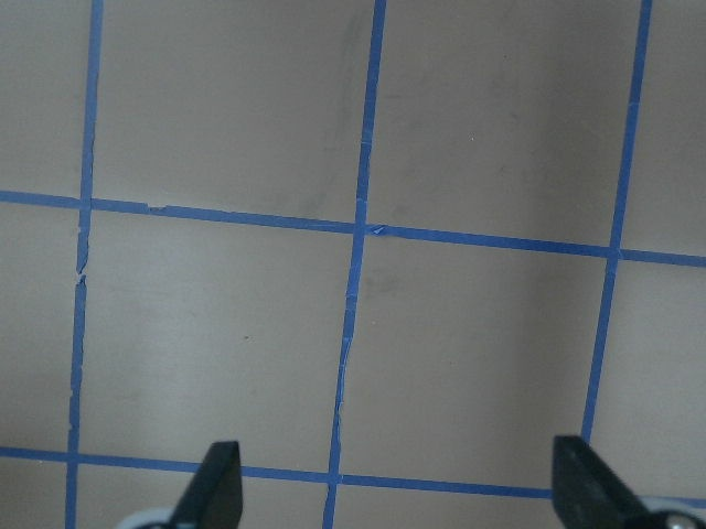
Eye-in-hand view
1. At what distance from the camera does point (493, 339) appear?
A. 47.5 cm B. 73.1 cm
A. 47.5 cm
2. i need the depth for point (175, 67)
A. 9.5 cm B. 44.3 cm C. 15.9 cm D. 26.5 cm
B. 44.3 cm
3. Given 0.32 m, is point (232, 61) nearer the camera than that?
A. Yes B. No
B. No
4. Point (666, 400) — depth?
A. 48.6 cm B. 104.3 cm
A. 48.6 cm
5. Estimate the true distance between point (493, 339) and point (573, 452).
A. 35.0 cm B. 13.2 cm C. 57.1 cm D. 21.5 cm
A. 35.0 cm
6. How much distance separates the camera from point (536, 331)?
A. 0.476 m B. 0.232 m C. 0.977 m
A. 0.476 m
